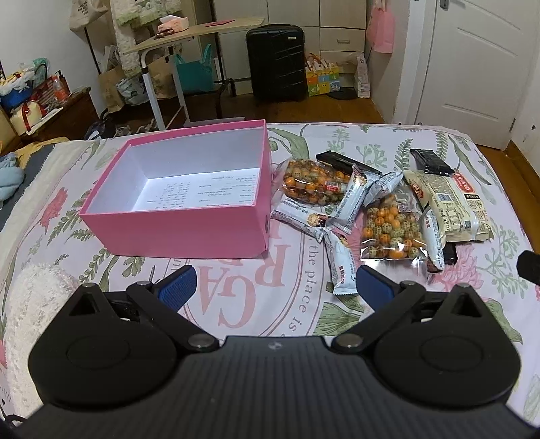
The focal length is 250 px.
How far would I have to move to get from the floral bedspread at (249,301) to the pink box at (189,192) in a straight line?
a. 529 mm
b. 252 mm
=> b
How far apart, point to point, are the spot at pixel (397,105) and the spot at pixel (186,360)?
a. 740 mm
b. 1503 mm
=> b
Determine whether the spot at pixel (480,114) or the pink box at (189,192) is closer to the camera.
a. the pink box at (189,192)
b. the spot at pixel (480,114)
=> a
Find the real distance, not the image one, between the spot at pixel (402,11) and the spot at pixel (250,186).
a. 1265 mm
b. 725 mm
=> a
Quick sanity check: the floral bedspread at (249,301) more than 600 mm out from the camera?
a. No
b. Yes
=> a
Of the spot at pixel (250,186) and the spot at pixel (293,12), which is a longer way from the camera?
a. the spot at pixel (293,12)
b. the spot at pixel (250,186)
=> a
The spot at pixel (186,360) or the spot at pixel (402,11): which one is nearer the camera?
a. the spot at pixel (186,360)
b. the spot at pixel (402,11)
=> a
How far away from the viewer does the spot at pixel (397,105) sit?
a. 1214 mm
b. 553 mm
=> a
